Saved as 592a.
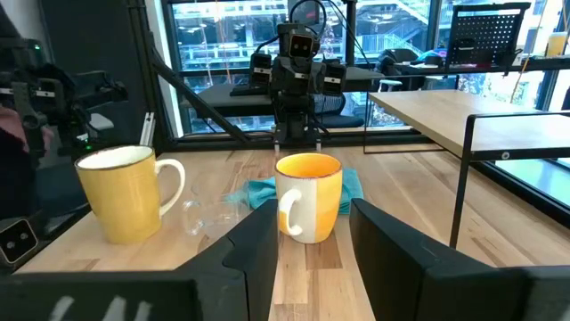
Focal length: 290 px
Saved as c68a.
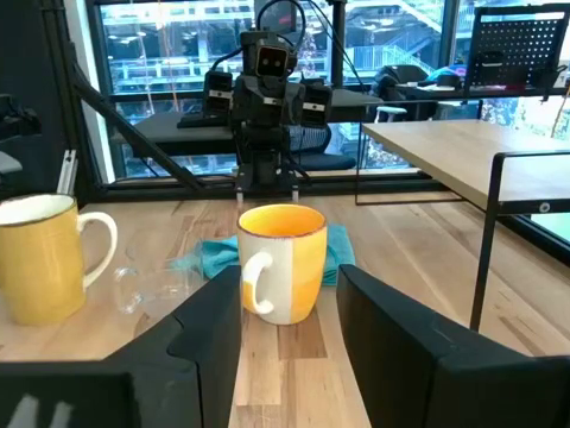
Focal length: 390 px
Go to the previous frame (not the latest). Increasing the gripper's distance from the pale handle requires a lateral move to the right.
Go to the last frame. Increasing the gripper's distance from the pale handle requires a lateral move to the right.
